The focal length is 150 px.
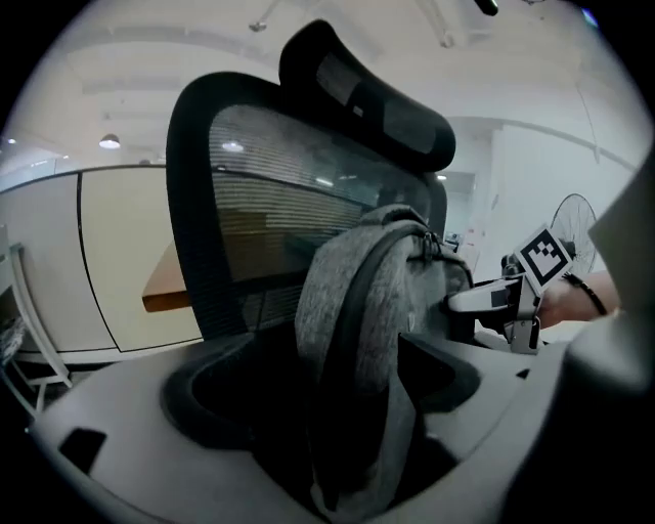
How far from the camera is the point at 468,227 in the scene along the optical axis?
1952 millimetres
